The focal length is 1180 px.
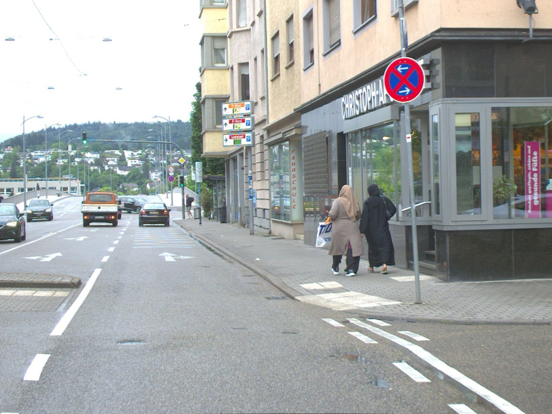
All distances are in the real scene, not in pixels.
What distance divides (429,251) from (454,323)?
6.80 metres

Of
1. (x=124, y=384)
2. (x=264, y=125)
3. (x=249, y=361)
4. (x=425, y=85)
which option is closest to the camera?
(x=124, y=384)

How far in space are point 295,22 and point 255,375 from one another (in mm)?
28463

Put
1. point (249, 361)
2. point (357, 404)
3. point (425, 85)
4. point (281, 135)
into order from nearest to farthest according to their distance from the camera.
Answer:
1. point (357, 404)
2. point (249, 361)
3. point (425, 85)
4. point (281, 135)

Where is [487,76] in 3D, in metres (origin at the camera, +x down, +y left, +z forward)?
(-1.97, -3.22, 17.91)

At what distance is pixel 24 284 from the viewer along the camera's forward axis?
19.4 metres

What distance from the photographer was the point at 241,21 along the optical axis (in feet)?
167

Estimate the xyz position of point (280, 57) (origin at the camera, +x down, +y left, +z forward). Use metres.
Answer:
(-5.26, -0.16, 41.88)

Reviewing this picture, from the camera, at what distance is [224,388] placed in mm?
9055

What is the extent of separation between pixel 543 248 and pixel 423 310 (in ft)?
12.5

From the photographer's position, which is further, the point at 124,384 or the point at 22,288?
the point at 22,288

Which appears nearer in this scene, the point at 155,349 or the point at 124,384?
the point at 124,384

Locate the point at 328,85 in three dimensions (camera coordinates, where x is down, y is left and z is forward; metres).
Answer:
(-3.11, -1.36, 30.34)

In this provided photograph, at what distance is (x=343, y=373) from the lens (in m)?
9.77

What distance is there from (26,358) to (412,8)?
37.8 ft

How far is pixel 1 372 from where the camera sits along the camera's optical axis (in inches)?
392

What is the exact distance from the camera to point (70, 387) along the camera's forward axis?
9.24 m

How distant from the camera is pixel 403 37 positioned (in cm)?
2134

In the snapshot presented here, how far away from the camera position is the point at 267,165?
4662cm

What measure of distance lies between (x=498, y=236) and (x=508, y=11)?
340 centimetres

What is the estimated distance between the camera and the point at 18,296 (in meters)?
17.5

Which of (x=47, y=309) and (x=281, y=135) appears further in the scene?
(x=281, y=135)

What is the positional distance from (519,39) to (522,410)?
10662 mm
